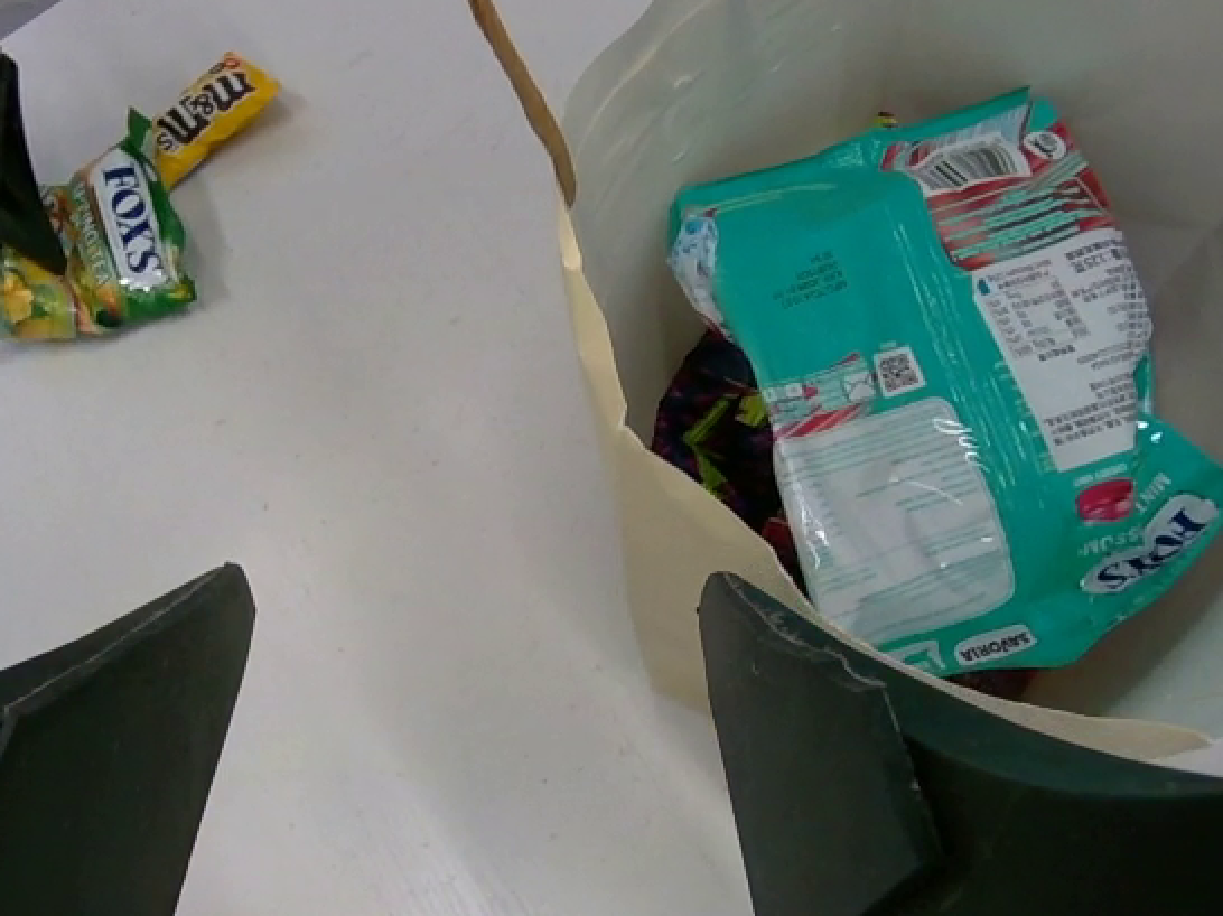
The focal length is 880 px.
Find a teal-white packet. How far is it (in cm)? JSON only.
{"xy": [937, 372], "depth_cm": 23.1}
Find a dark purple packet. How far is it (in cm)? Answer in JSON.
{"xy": [713, 424], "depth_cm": 30.4}
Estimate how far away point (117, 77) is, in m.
0.659
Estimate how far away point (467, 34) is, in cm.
59.6
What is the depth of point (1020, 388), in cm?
22.9
